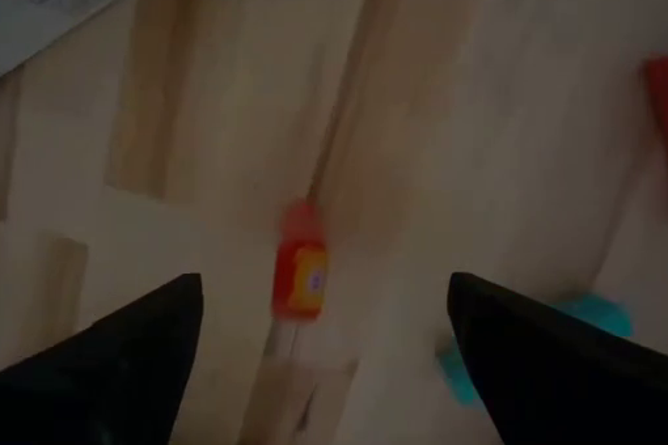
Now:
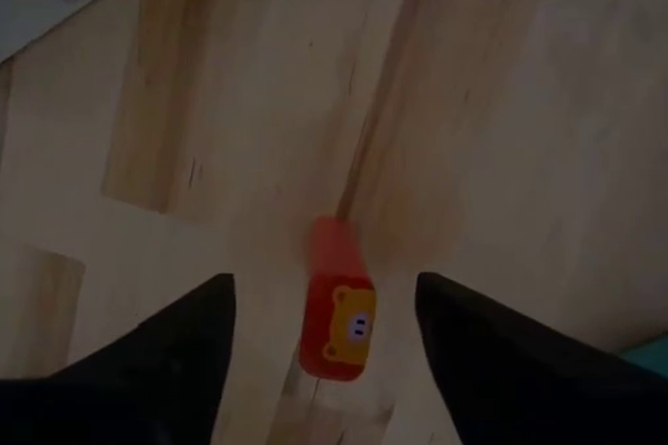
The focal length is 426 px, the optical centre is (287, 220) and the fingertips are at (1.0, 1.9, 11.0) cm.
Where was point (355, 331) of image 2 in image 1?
[312, 286]
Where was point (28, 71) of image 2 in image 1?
[37, 76]
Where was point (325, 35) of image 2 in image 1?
[297, 39]
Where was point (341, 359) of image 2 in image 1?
[303, 307]
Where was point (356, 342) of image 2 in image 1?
[314, 293]
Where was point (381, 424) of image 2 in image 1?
[348, 376]
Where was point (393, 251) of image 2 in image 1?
[355, 227]
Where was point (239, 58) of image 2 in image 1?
[222, 60]
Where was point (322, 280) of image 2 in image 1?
[288, 246]
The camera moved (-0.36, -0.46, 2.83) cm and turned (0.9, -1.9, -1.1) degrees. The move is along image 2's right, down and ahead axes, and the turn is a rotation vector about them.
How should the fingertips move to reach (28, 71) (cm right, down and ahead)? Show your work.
Match in image 1: (37, 76)
Lens distortion: small
Without the rotation = (37, 76) rotated by (-0.9, 1.9, 1.1) degrees = (60, 81)
Disparity in x = 60 - 28 = 32 px
Pixels from centre = 60 - 287 = -227 px
Depth = (focal length · move right - pixels from centre · move ahead) / disparity = (426 · (-0.36) - (-227) · 2.83) / 32 = (-153.36 - (-642.41)) / 32 = 489.05 / 32 = 15.3 cm
Right of the camera = (x - centre x) · depth / focal length = (28 - 287) · 15.3 / 426 = -9.3 cm
Down from the camera = (y - centre y) · depth / focal length = (71 - 220) · 15.3 / 426 = -5.4 cm
From the fingertips = (right, down, depth) - fingertips = (-9.3, -5.4, 15.3) - (1.0, 1.9, 11.0) = (-10.3, -7.3, 4.3) cm
Between the fingers? no
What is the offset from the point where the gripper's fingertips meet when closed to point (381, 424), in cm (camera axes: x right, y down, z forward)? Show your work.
Match in image 1: (348, 376)
Lens distortion: small
Without the rotation = (348, 376) rotated by (-0.9, 1.9, 1.1) degrees = (360, 386)
Disparity in y = 386 - 424 = -38 px
Pixels from centre = 386 - 220 = 166 px
Depth = (focal length · move down - pixels from centre · move ahead) / disparity = (426 · (-0.46) - 166 · 2.83) / (-38) = (-195.96 - 469.78) / (-38) = -665.74 / (-38) = 17.5 cm
Right of the camera = (x - centre x) · depth / focal length = (381 - 287) · 17.5 / 426 = 3.9 cm
Down from the camera = (y - centre y) · depth / focal length = (424 - 220) · 17.5 / 426 = 8.4 cm
From the fingertips = (right, down, depth) - fingertips = (3.9, 8.4, 17.5) - (1.0, 1.9, 11.0) = (2.9, 6.5, 6.5) cm
Between the fingers? no
